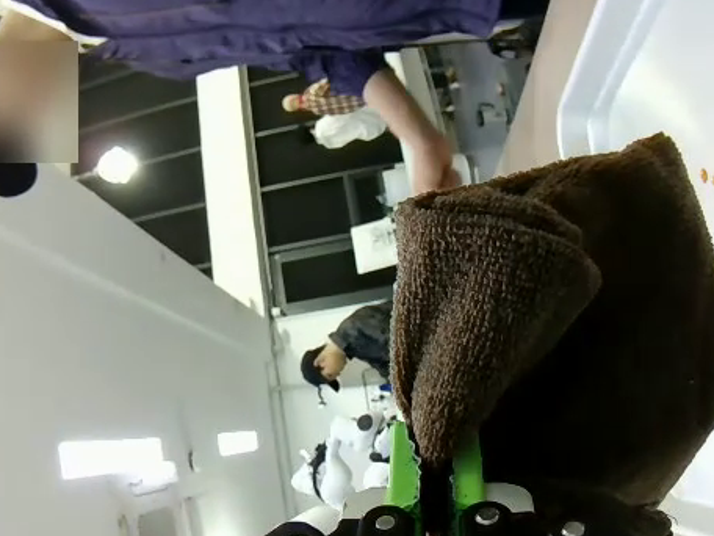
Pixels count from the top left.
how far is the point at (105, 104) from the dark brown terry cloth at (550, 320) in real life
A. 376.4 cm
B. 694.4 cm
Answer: B. 694.4 cm
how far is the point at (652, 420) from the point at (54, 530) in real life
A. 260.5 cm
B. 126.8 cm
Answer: A. 260.5 cm
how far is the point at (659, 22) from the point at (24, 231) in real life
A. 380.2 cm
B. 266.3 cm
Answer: B. 266.3 cm
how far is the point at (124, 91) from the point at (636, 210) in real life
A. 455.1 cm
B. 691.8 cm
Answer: B. 691.8 cm
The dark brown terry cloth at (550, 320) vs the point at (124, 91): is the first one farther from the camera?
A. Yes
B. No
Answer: B. No
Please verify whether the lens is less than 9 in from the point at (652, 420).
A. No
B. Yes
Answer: B. Yes
